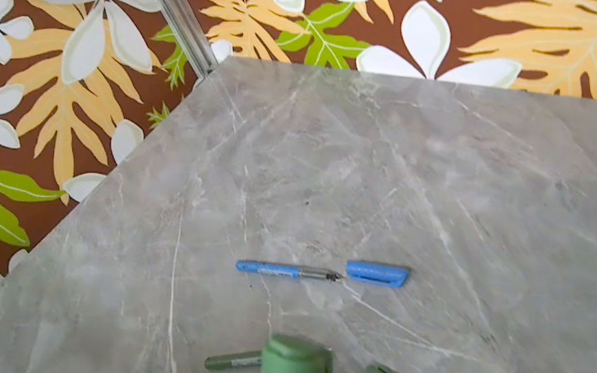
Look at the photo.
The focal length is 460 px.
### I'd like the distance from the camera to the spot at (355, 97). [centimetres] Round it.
Approximately 64 centimetres.

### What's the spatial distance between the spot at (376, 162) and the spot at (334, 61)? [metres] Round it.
That's roughly 0.22 metres.

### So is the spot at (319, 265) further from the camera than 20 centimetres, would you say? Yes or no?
yes

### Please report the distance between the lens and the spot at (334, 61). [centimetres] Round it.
Estimated at 70 centimetres.

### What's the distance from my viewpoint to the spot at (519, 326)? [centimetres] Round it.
Maybe 38 centimetres.

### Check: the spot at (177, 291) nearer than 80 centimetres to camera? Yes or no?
yes

